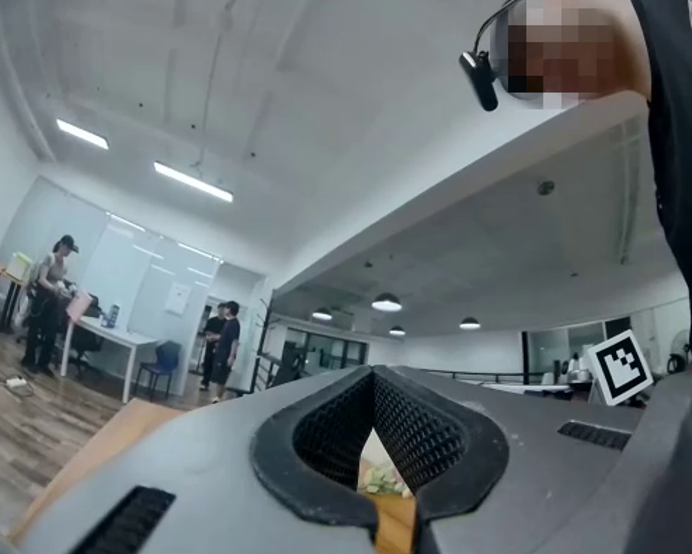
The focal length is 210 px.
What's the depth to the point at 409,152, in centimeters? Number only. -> 150.9
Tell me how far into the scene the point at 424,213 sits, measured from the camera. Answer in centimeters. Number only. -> 136.3
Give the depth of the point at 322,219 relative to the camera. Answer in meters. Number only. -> 3.041
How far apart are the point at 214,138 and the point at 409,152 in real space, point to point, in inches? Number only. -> 122.5
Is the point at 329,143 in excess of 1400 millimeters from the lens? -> yes
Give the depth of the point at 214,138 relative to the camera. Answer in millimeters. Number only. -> 2722
